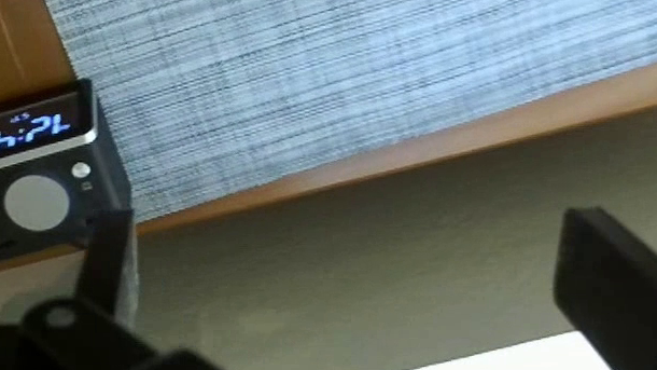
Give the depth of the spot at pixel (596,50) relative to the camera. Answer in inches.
Looks like 23.0 inches.

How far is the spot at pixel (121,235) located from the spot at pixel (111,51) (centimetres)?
Just about 38.9 centimetres.

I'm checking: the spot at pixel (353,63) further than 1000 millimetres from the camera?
no

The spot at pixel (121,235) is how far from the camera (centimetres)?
14.0 centimetres.

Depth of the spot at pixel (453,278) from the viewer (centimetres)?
That's 61.3 centimetres.

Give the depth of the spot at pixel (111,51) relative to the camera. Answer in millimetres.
It's roughly 502 millimetres from the lens.

